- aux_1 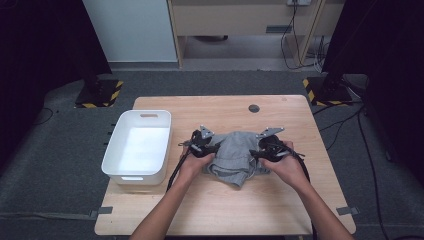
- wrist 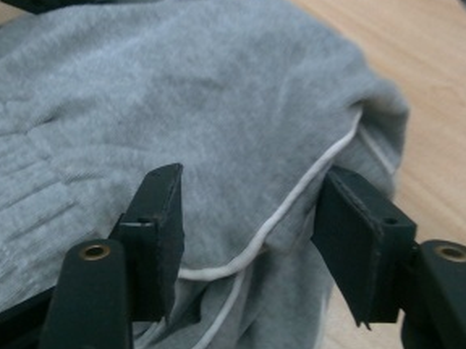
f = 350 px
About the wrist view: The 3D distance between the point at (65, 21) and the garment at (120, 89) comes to 50 mm.
